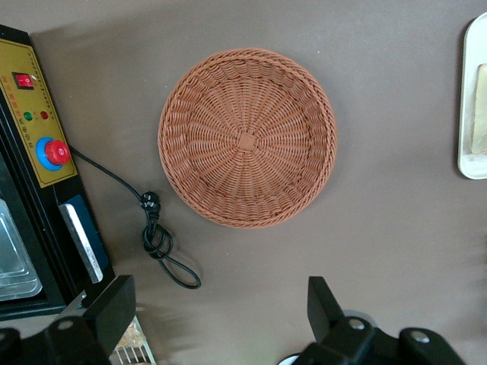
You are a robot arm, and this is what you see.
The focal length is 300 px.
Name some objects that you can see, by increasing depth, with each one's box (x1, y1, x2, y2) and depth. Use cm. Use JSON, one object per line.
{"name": "white rectangular tray", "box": [458, 13, 487, 179], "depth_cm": 51.1}
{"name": "round wicker basket", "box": [158, 49, 337, 228], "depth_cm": 51.4}
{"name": "clear plastic container", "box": [0, 199, 42, 301], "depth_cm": 53.4}
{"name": "black power cord", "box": [69, 146, 202, 290], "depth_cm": 60.0}

